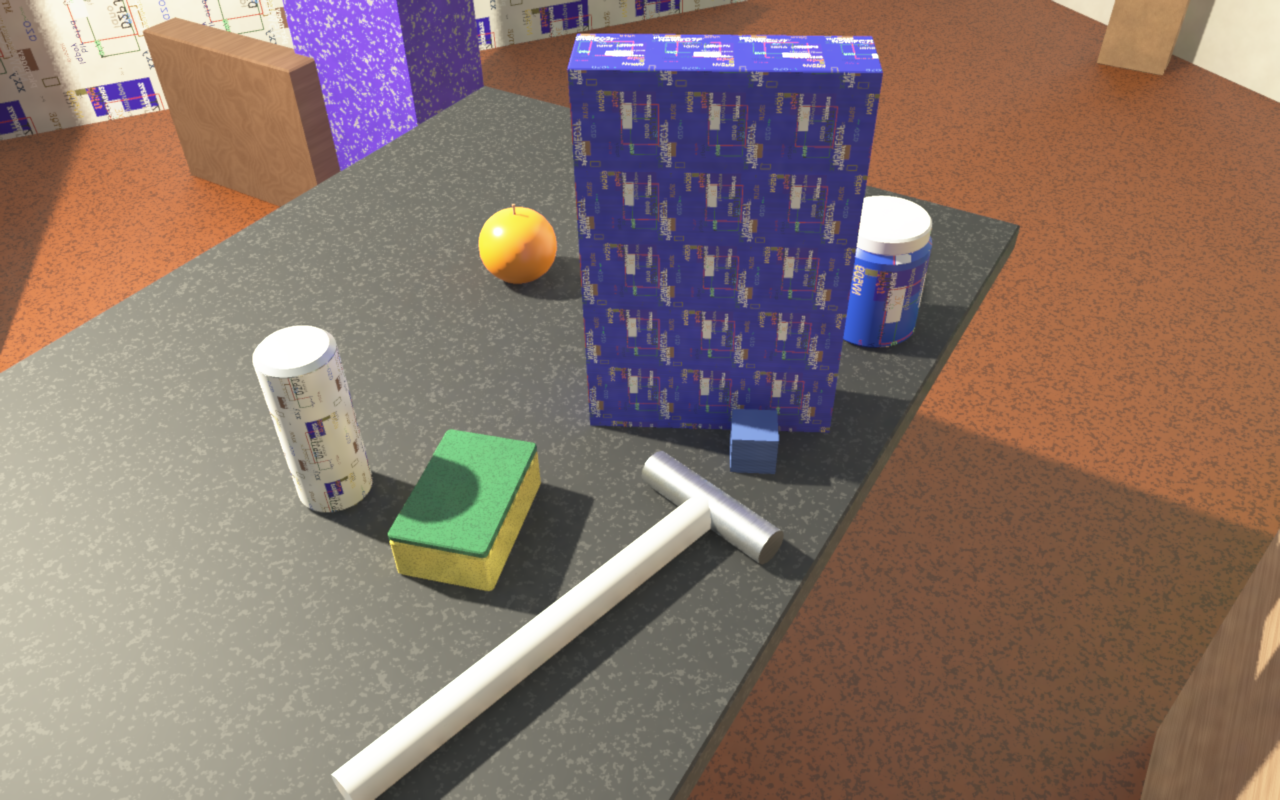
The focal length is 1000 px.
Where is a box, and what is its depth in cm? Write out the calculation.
Location: (718, 221)
Endpoints: (578, 232), (858, 234)
Span in pixels = √((858 - 578)² + (234 - 232)²) = 280 px
Real span ≈ 18.6 cm
Distance = focal length × real span / span in pixels = 1000 × 18.6 / 280 = 66.4 cm
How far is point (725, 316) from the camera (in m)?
0.711
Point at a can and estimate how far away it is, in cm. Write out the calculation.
Location: (314, 417)
Endpoints: (286, 328), (346, 508)
Span in pixels = √((346 - 286)² + (508 - 328)²) = 190 px
Real span ≈ 13.7 cm
Distance = focal length × real span / span in pixels = 1000 × 13.7 / 190 = 72.1 cm
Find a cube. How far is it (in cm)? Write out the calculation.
Location: (754, 441)
Endpoints: (752, 472), (755, 410)
Span in pixels = √((755 - 752)² + (472 - 410)²) = 62 px
Real span ≈ 4.7 cm
Distance = focal length × real span / span in pixels = 1000 × 4.7 / 62 = 75.8 cm
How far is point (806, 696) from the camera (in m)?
1.368
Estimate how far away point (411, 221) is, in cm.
102.6
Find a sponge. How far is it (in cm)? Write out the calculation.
Location: (466, 510)
Endpoints: (432, 579), (495, 437)
Span in pixels = √((495 - 432)² + (579 - 437)²) = 155 px
Real span ≈ 11.1 cm
Distance = focal length × real span / span in pixels = 1000 × 11.1 / 155 = 71.6 cm
